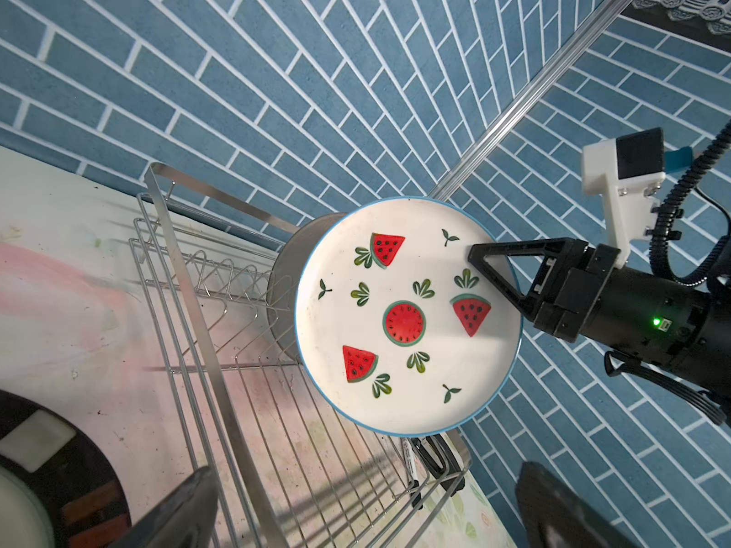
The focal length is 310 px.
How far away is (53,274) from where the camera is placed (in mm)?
290

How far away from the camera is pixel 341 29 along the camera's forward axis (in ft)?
1.566

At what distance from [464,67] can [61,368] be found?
0.738 meters

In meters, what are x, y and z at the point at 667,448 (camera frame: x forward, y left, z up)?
(0.513, -0.530, -0.284)

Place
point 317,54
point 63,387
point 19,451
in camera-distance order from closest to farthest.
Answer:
point 19,451, point 63,387, point 317,54

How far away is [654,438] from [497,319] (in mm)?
534

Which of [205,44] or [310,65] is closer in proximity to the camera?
[205,44]

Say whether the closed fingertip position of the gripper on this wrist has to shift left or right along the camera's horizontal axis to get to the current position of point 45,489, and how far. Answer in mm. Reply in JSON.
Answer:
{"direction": "left", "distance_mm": 195}

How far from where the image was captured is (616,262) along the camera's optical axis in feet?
0.639

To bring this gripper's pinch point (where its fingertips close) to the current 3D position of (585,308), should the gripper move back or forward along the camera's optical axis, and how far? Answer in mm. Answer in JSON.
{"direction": "forward", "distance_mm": 104}

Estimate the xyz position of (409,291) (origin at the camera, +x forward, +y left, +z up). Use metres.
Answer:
(0.280, -0.040, -0.016)

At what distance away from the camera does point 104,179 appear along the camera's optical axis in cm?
44.2

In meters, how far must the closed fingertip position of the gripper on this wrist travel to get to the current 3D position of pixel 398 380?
0.179

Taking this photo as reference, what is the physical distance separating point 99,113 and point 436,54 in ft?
1.718

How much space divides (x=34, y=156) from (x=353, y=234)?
424mm

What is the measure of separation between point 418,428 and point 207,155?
0.477 m

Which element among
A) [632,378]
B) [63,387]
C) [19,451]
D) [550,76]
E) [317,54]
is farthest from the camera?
[550,76]

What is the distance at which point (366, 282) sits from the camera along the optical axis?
0.279m

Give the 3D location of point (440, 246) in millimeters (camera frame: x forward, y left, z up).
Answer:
(281, -68, 22)

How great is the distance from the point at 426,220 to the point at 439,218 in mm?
12

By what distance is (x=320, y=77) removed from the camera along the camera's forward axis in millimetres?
504

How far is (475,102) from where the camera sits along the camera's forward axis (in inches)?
27.99

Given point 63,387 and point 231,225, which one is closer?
point 63,387

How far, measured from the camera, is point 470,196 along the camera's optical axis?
809 mm

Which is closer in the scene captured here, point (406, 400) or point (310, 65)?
point (406, 400)

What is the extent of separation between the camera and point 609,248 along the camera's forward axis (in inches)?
7.65

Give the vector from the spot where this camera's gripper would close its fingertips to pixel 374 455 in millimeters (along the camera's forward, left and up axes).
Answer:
(338, -14, -188)
